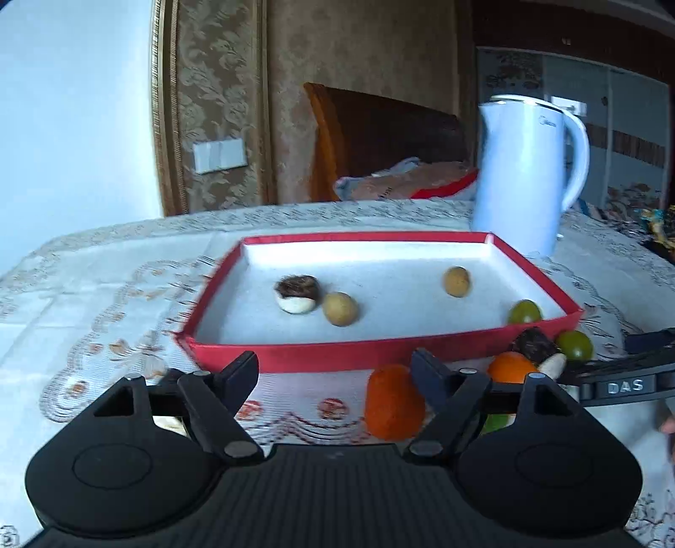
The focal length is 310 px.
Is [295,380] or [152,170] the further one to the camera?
[152,170]

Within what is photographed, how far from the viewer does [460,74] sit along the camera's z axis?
227.8 centimetres

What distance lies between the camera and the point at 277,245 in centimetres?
36.3

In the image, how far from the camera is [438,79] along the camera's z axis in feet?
6.602

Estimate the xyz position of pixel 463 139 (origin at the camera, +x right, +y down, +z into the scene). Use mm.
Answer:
(1126, -1228, 2398)

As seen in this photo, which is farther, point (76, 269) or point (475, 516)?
point (76, 269)

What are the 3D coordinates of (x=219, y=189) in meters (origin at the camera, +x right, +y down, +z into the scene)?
(-0.365, -0.288, 0.930)

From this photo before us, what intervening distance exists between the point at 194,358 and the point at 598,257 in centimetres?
59.4

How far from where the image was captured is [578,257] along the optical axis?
15.77 inches

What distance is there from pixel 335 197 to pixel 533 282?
1.014 metres

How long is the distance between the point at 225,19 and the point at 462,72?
8.204 ft

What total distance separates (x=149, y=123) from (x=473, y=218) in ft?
2.737

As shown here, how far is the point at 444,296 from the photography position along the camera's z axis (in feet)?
0.992

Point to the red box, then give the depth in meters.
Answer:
(380,352), 0.204 meters

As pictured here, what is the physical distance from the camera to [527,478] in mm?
44

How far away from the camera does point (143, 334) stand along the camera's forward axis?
251mm

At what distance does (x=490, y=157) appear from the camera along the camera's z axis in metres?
0.403

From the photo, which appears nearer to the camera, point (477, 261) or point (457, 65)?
point (477, 261)
